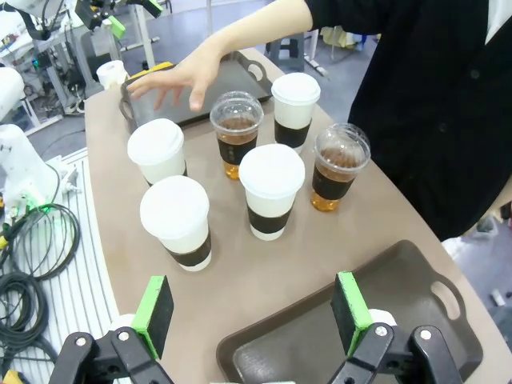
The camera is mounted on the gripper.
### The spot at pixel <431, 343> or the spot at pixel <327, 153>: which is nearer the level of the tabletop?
the spot at pixel <327, 153>

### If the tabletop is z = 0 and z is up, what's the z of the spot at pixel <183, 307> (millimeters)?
0mm

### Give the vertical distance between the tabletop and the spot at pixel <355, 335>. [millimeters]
350mm

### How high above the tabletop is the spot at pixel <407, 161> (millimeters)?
40mm

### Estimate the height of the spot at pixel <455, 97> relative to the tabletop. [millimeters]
232mm

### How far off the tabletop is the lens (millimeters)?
457mm

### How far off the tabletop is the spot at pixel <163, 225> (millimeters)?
164mm

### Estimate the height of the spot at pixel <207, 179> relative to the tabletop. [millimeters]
0mm

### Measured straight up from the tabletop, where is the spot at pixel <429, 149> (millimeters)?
104mm

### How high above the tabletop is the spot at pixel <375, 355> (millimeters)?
367mm

